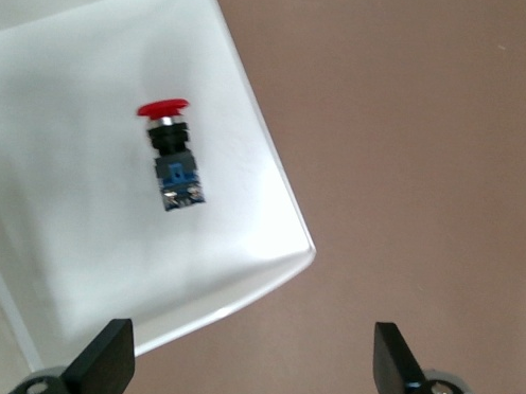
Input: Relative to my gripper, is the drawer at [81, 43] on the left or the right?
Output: left
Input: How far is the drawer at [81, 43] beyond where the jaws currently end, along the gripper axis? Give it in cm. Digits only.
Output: 17.4
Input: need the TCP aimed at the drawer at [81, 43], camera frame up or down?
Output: up
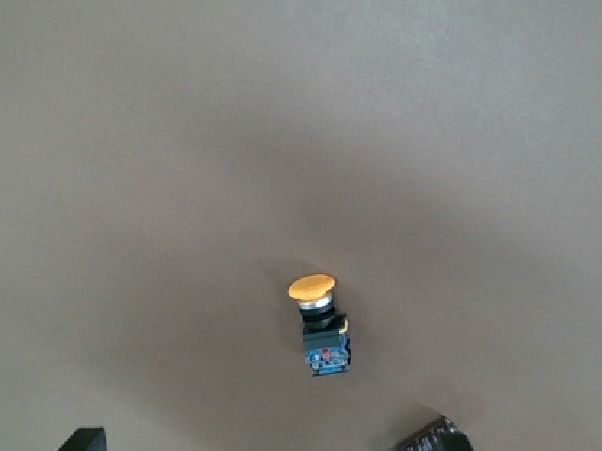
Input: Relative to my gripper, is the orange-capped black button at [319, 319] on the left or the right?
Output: right
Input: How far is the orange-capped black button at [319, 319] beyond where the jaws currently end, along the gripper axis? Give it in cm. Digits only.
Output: 29.3
